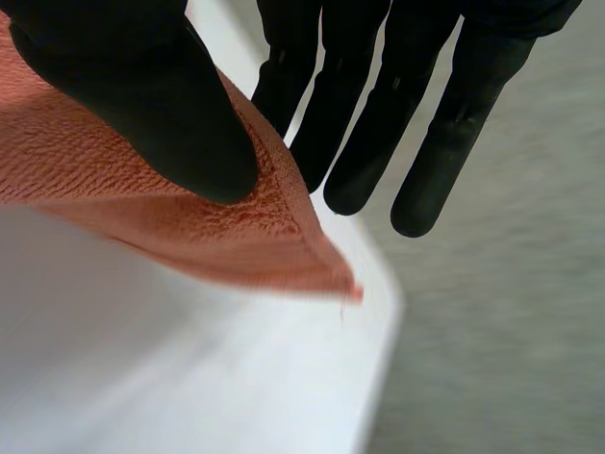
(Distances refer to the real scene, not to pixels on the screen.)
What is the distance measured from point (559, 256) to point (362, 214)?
292 mm

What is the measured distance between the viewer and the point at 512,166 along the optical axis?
1.737 ft

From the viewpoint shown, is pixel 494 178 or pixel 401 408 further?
pixel 401 408

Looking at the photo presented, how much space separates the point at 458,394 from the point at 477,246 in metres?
0.293

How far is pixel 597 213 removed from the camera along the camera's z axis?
0.509m

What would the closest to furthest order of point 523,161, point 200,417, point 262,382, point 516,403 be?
point 200,417 → point 262,382 → point 523,161 → point 516,403

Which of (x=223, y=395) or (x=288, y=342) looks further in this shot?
(x=288, y=342)

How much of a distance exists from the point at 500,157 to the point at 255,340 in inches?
16.80

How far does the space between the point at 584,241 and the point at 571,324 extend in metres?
0.134

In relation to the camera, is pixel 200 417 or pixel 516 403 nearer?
pixel 200 417

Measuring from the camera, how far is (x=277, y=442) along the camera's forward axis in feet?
0.967

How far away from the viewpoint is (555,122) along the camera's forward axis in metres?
0.492

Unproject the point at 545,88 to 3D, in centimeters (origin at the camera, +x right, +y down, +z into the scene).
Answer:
(31.2, -17.8, 48.4)

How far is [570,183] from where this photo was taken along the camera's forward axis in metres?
0.509

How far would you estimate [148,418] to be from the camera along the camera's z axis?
0.226 metres

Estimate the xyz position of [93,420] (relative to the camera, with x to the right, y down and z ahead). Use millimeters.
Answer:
(-114, 106, 203)

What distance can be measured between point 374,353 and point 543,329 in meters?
0.306

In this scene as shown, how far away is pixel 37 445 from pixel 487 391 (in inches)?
27.00

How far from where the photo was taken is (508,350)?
24.53 inches

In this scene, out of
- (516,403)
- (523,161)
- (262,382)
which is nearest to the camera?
(262,382)

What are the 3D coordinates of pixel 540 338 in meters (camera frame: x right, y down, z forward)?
(0.373, 0.175, 0.596)

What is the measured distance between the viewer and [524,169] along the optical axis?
1.721 ft

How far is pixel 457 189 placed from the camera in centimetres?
56.8
